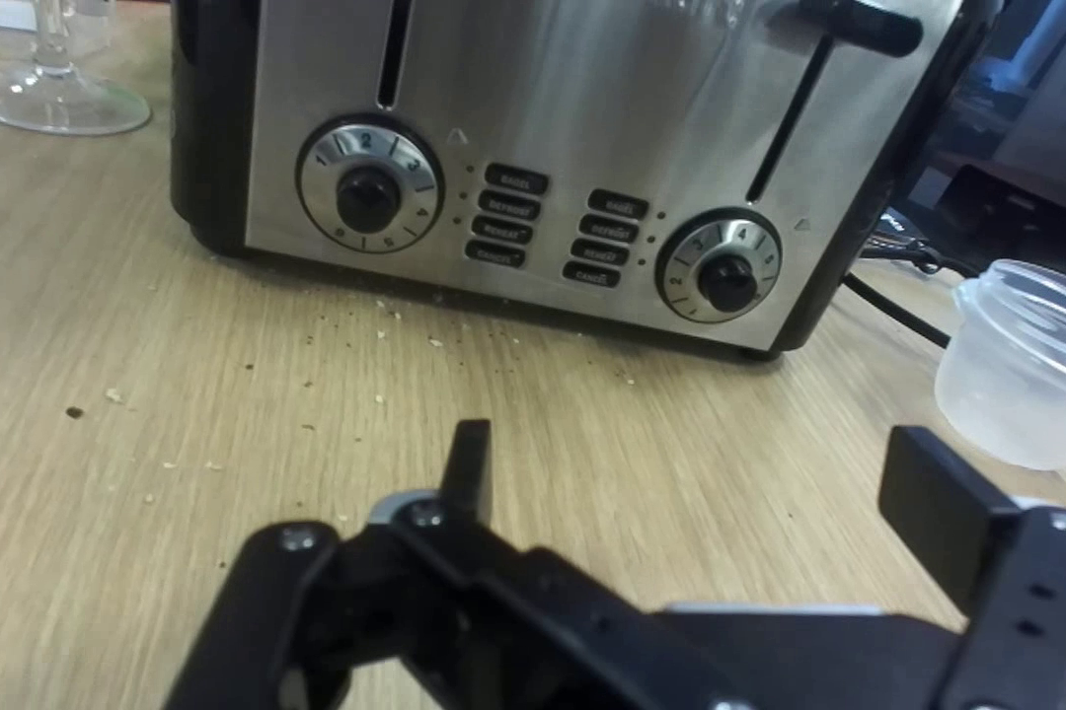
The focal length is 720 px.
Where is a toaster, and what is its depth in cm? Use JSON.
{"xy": [622, 161], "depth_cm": 26.6}
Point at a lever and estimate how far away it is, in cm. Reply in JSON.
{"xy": [872, 37], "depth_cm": 22.8}
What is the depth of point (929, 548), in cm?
14.3
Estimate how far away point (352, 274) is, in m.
0.305
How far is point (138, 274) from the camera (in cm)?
26.3
